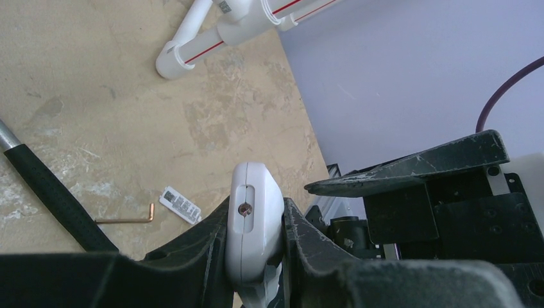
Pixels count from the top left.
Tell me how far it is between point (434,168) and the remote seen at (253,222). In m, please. Approx. 0.131m
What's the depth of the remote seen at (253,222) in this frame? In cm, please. Approx. 9.9cm
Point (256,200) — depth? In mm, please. Approx. 103mm
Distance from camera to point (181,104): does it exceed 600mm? No
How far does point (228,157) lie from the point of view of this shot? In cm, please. Approx. 44.5cm
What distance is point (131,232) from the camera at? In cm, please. Approx. 29.4cm
